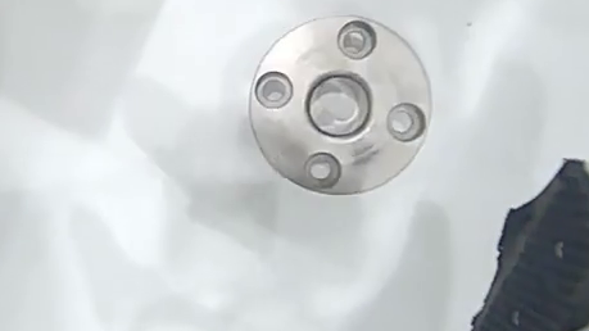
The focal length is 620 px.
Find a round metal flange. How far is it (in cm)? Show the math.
Location: (341, 95)
Opposite edges: (249, 105), (430, 105)
Apparent size = 430 - 249 = 181 px
True size ≈ 6.1 cm
Depth = focal length × true size / apparent size = 620 × 6.1 / 181 = 20.9 cm
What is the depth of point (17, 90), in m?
0.223
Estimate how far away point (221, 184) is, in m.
0.217
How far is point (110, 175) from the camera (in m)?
0.220
